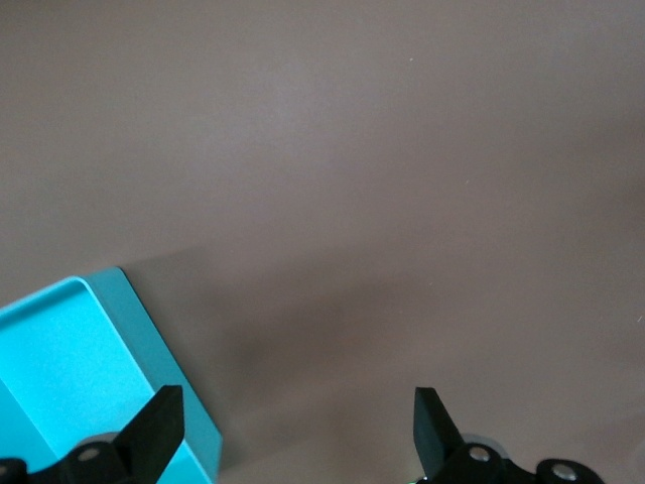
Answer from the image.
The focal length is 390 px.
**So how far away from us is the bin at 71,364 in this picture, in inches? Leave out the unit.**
21.5

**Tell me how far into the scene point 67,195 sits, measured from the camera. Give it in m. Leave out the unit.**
0.508

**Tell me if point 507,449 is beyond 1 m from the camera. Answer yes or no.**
No.

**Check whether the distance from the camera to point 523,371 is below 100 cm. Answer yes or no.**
Yes.

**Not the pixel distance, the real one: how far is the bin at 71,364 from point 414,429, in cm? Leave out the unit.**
56.7

